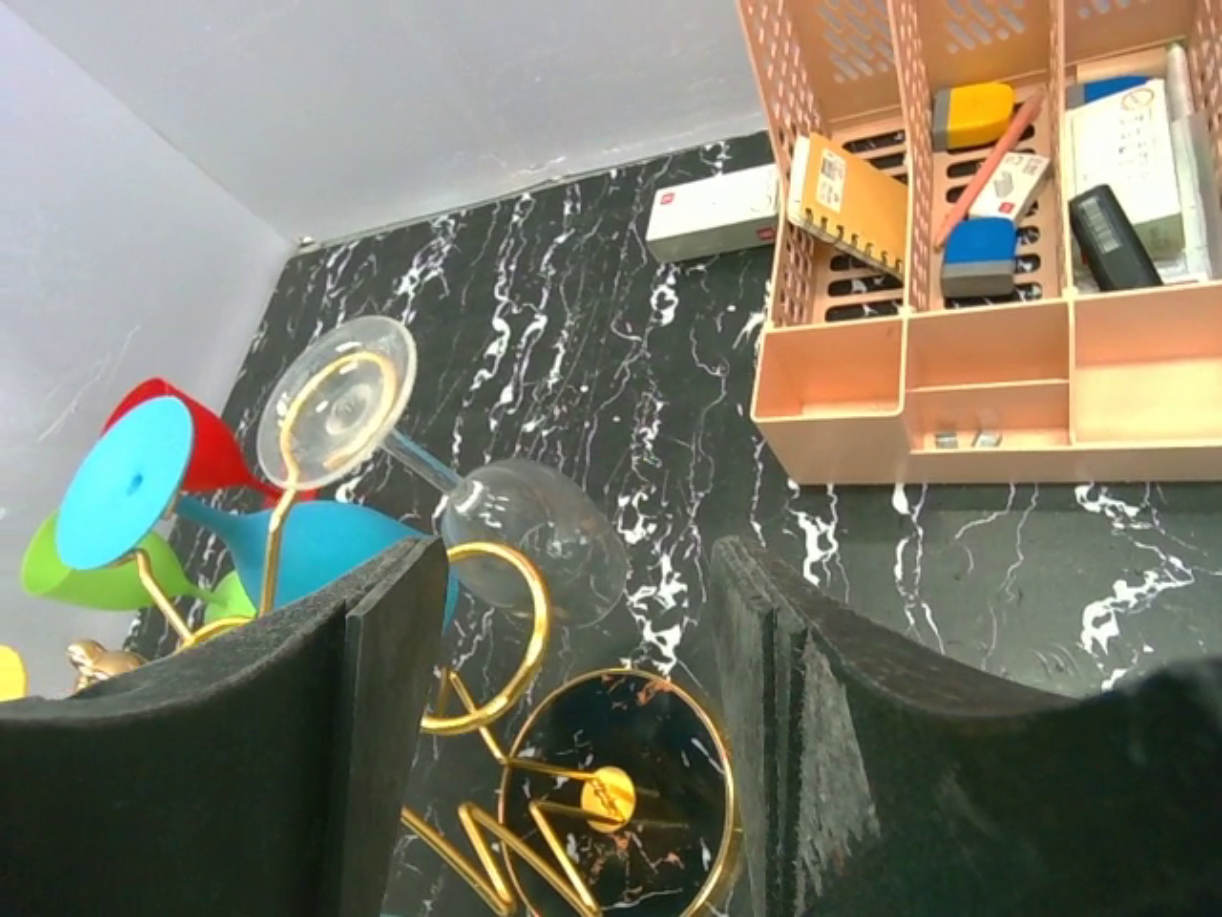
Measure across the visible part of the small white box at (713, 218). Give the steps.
Actual size ~ 6.0 cm
Endpoints: (706, 181), (721, 252)
Size in the image = sqrt((721 - 706)**2 + (252 - 181)**2) = 73 px
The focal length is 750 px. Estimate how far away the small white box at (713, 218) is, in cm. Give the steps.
Depth = focal length * actual size / size in the image = 750 * 6.0 / 73 = 61.6 cm
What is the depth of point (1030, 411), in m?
0.412
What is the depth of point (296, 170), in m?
0.866
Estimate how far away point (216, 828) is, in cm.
6.1
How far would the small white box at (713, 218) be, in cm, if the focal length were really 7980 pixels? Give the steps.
Depth = focal length * actual size / size in the image = 7980 * 6.0 / 73 = 655.9 cm
